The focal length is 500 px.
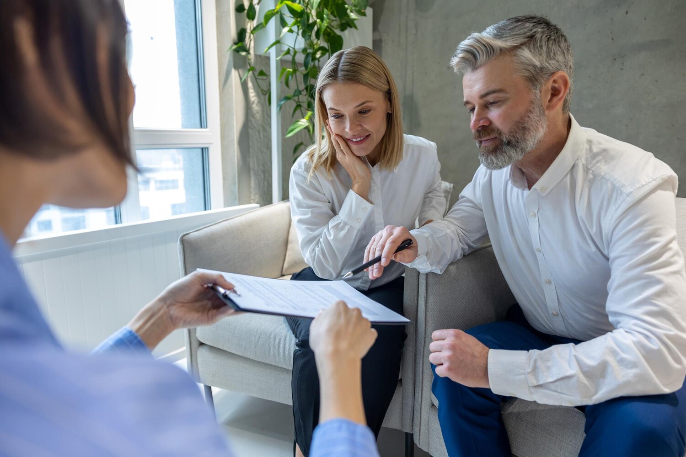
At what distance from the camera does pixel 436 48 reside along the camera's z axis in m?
2.80

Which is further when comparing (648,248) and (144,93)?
(144,93)

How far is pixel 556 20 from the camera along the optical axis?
2443mm

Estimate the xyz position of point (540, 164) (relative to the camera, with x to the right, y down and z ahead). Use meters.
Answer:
(0.51, -0.16, 1.28)

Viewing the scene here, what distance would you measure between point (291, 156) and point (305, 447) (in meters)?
1.84

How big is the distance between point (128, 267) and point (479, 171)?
56.0 inches

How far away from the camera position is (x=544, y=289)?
1.25 m

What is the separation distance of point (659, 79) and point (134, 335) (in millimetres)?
2435

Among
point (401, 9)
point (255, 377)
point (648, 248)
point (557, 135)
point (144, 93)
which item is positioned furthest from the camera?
point (401, 9)

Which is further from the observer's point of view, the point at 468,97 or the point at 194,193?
the point at 194,193

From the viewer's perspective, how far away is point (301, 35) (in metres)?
2.38

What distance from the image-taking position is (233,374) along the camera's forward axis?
166 cm

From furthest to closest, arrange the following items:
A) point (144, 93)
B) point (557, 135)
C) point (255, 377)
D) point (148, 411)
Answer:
1. point (144, 93)
2. point (255, 377)
3. point (557, 135)
4. point (148, 411)

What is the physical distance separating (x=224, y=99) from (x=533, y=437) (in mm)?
2033

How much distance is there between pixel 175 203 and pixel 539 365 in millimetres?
1856

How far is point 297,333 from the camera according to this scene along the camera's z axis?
1436 mm

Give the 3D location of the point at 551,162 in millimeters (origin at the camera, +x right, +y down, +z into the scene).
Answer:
(529, -169, 1267)

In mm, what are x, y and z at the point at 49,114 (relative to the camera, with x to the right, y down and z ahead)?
(-216, -84, 367)

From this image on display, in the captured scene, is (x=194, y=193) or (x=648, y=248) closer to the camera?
(x=648, y=248)

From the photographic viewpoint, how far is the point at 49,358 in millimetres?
305

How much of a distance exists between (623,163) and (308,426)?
3.22 feet

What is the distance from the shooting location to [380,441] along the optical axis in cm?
173

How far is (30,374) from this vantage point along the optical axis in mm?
293
